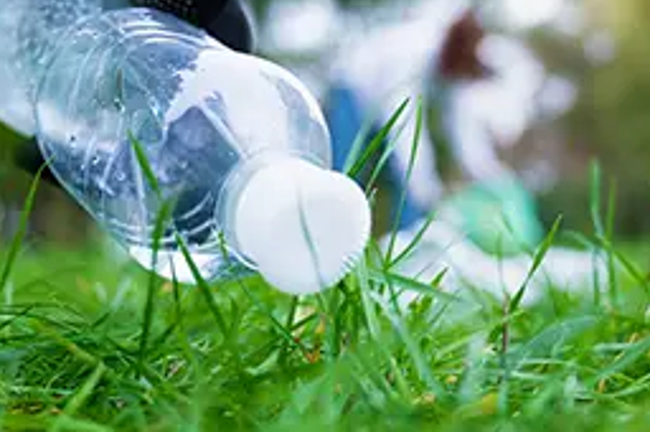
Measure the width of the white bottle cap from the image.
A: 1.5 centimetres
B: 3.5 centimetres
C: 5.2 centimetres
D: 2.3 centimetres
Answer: B
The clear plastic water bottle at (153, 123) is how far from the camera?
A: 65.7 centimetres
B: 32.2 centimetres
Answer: A
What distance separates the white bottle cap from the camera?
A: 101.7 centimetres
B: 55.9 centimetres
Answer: B
